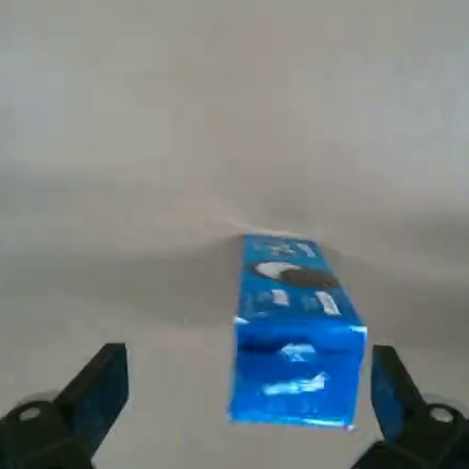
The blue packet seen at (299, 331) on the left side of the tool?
no
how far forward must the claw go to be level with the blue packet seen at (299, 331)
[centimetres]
2.4
